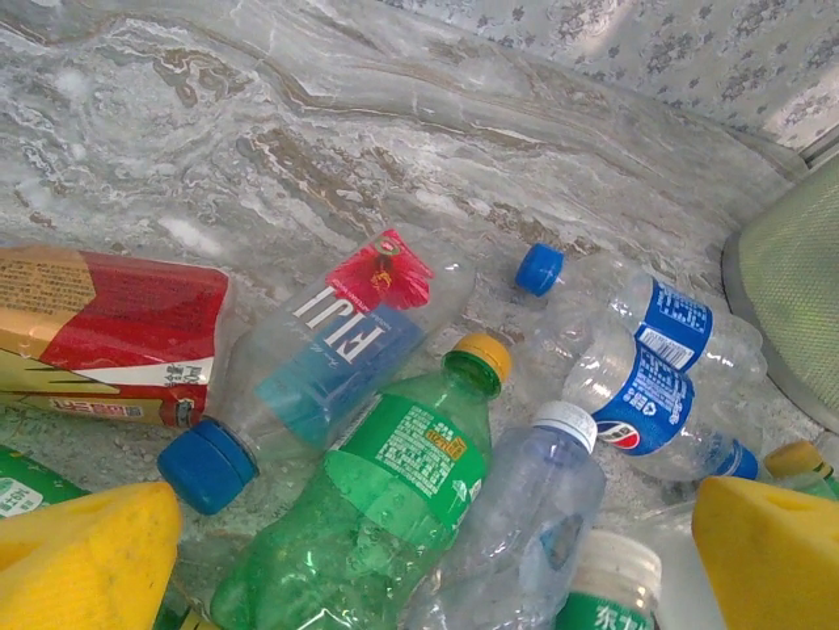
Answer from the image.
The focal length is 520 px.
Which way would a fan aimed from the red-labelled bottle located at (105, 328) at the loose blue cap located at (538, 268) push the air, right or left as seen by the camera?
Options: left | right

right

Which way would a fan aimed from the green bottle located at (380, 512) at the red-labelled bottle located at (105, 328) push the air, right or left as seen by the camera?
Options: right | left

left

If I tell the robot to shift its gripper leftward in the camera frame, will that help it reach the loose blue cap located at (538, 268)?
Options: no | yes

no

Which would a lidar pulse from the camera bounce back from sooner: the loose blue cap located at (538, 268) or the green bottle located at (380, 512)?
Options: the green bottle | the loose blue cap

the green bottle

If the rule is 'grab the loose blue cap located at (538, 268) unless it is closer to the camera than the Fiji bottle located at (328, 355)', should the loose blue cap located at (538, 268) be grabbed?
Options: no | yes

yes

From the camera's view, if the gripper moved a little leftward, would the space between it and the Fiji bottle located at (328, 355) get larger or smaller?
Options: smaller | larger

smaller

